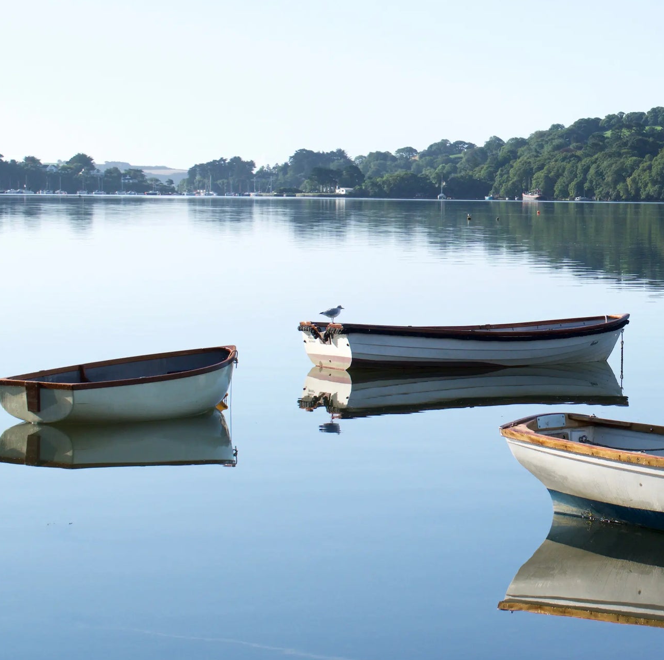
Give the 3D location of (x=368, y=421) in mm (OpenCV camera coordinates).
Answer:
(705, 1746, 20269)

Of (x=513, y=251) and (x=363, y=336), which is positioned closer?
(x=363, y=336)

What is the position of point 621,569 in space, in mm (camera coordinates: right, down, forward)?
(3339, 2754, 12180)

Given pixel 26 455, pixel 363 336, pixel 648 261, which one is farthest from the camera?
pixel 648 261

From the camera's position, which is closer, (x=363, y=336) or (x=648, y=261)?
(x=363, y=336)

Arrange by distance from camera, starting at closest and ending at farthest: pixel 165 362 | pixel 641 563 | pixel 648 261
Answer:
pixel 641 563
pixel 165 362
pixel 648 261

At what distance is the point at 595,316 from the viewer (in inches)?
1095

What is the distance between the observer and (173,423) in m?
19.1

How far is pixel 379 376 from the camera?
24.6 meters

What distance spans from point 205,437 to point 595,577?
8.37 meters

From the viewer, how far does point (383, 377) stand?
24572mm

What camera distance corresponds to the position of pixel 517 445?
13411 mm

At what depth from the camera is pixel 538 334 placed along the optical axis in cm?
2515

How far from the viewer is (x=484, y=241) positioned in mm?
79646

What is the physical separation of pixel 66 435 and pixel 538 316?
20.5 metres

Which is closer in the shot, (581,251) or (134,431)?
(134,431)

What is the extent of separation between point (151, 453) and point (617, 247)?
2240 inches

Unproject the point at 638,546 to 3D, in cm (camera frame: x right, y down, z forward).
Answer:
(372, 262, 1282)

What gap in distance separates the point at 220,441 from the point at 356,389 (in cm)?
581

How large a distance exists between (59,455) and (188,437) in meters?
2.27

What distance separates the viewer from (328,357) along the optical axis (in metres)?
25.1

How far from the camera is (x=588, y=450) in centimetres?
1261

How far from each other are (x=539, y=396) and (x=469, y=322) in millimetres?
10857
